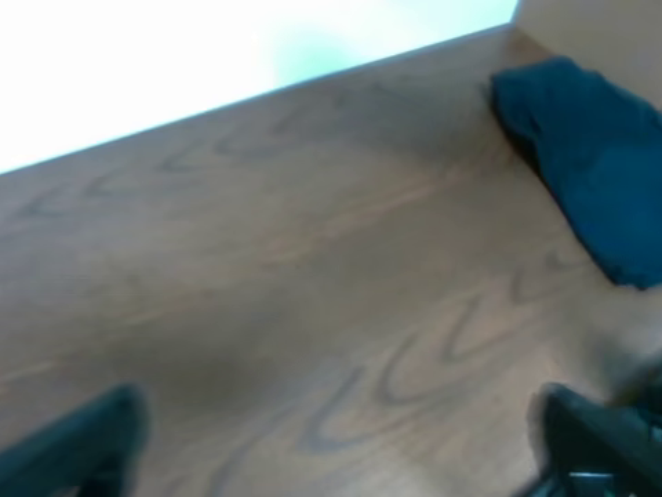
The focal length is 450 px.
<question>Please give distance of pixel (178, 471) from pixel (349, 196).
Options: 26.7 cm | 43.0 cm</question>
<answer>43.0 cm</answer>
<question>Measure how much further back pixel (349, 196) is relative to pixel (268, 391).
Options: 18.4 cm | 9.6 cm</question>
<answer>18.4 cm</answer>
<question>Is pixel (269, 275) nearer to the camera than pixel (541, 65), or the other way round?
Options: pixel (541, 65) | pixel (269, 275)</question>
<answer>pixel (269, 275)</answer>
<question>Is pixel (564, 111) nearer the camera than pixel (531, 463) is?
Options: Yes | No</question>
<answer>No</answer>
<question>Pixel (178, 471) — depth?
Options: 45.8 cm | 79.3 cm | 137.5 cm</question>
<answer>45.8 cm</answer>
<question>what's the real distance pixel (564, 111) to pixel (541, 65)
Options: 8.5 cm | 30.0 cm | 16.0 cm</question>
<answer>16.0 cm</answer>
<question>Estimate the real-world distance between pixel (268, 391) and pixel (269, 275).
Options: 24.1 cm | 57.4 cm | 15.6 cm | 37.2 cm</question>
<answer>15.6 cm</answer>
